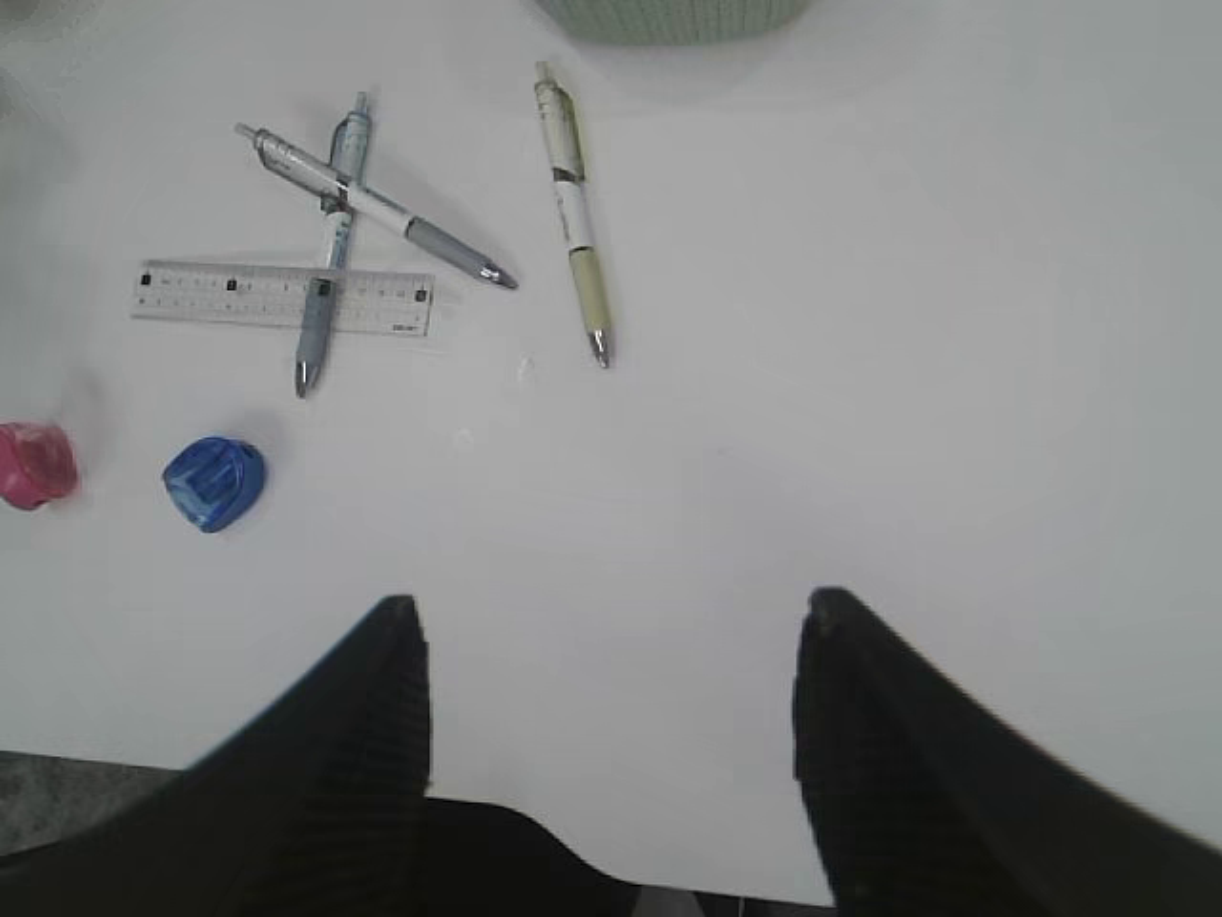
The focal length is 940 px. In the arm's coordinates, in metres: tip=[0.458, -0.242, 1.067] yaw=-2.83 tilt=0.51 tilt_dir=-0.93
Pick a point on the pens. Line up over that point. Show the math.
Pens: at (573, 211)
Spot straight below the gripper: (712, 514)
Offset right in the picture ≈ -0.061 m
Offset up in the picture ≈ 0.136 m
Picture right, in the arm's axes = (cos(yaw), sin(yaw)) = (cos(-2.83), sin(-2.83)) = (-0.952, -0.307)
Picture up, in the arm's axes = (-sin(yaw), cos(yaw)) = (0.307, -0.952)
Move = offset right · picture right + offset up · picture up = -0.061 · (-0.952, -0.307) + 0.136 · (0.307, -0.952) = (0.100, -0.111) m
Goal = tip + move = (0.458, -0.242) + (0.100, -0.111) = (0.558, -0.353) m
Length of the move = √(0.100² + (-0.111)²) = 0.149 m
Lined up to begin with (within 0.02 m)? 0.149 ≥ 0.02, so no
